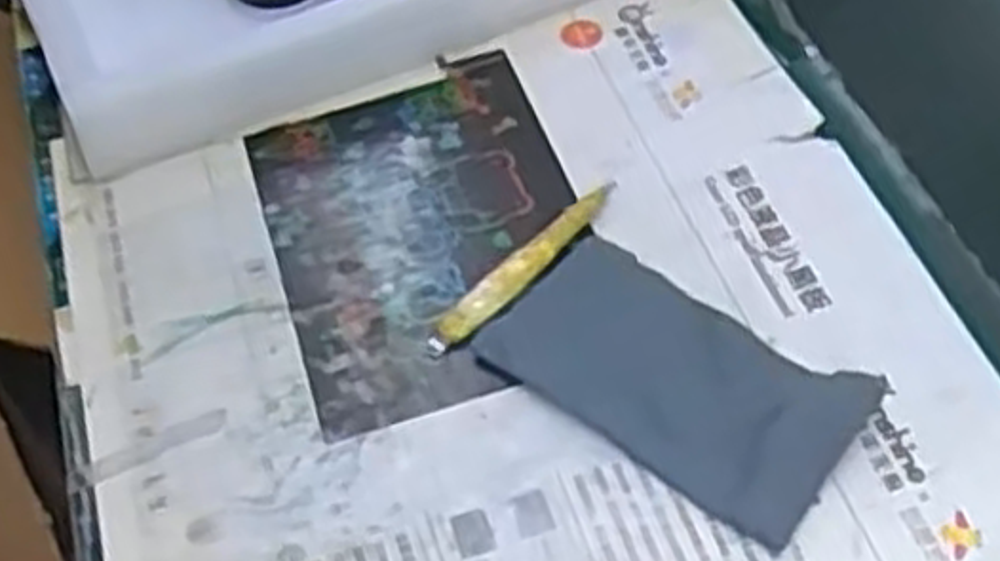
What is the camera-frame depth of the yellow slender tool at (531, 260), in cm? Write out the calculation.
Opposite edges: (430, 351), (612, 188)
Actual size parallel to the image plane ~ 11.1 cm
Apparent size = sqrt((612 - 430)**2 + (351 - 188)**2) = 244 px
Focal length ~ 1330 px
Depth = focal length * actual size / apparent size = 1330 * 11.1 / 244 = 60.5 cm
